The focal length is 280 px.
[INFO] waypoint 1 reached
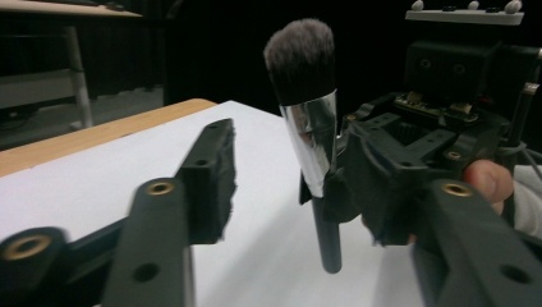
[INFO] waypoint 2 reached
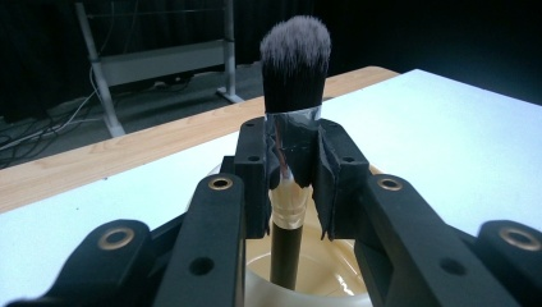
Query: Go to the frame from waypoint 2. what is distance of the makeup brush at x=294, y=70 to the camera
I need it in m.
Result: The camera is 0.08 meters from the makeup brush at x=294, y=70.
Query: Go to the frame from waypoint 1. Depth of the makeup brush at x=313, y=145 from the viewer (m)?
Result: Somewhere near 0.13 meters.
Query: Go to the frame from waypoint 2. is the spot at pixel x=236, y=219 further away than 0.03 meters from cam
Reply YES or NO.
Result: YES.
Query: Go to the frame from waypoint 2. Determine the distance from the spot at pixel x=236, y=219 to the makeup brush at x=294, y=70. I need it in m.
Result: Around 0.05 meters.
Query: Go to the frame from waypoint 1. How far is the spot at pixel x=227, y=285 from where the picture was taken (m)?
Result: Maybe 0.23 meters.
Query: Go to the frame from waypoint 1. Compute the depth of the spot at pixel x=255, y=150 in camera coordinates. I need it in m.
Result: Approximately 0.45 meters.
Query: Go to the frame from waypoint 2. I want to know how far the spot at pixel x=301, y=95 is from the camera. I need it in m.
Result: About 0.09 meters from the camera.
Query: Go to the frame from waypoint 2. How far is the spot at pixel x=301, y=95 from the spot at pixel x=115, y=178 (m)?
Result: My estimate is 0.23 meters.
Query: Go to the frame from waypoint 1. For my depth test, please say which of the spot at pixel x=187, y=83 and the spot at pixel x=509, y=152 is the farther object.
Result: The spot at pixel x=187, y=83 is deeper.
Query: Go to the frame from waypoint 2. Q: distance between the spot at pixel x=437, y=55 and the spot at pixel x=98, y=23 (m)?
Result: It's about 1.54 meters.
